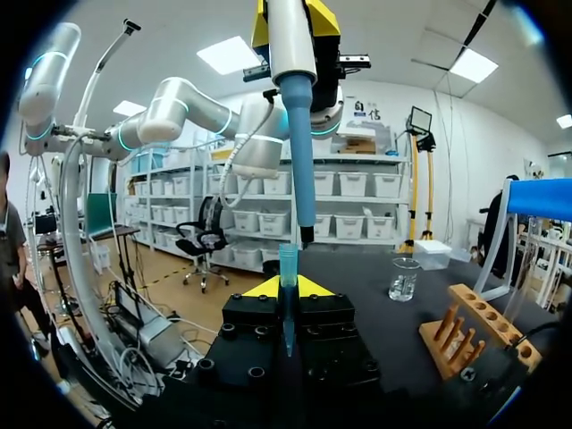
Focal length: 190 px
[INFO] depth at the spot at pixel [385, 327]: 0.24 metres.
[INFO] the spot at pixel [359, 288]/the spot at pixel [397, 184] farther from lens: The spot at pixel [397, 184].
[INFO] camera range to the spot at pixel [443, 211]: 1.88 metres.
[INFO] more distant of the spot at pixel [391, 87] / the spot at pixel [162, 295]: The spot at pixel [391, 87].
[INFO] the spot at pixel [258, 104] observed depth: 0.31 metres.
